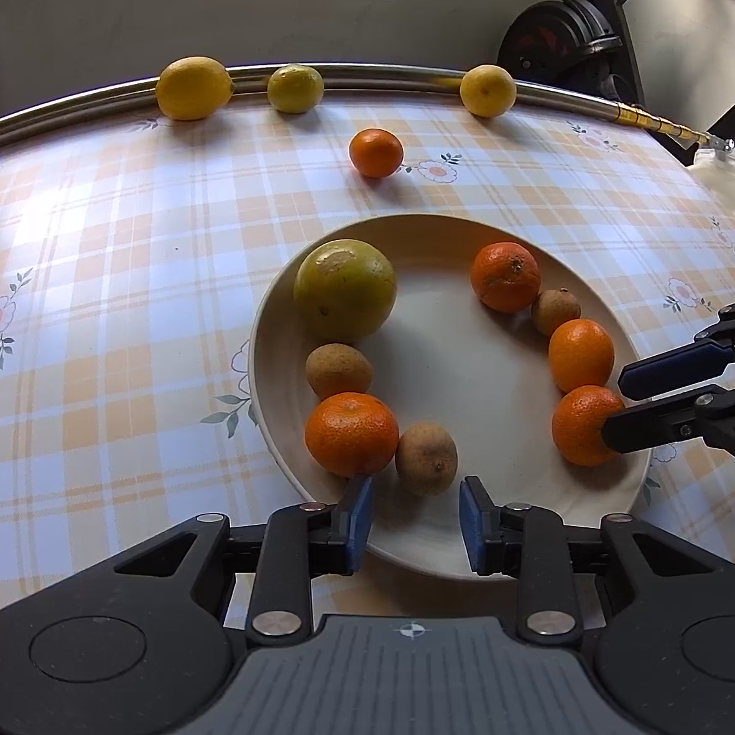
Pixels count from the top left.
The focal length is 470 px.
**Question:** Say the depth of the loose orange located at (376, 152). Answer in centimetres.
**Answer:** 28.7 cm.

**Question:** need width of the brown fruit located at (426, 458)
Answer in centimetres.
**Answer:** 2.5 cm.

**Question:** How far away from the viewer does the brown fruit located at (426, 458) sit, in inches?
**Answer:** 6.9 in.

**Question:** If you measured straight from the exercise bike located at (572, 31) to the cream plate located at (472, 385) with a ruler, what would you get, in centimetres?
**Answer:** 124.5 cm.

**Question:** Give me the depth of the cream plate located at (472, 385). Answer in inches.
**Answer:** 9.0 in.

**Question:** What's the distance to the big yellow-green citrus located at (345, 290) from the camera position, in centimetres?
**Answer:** 19.4 cm.

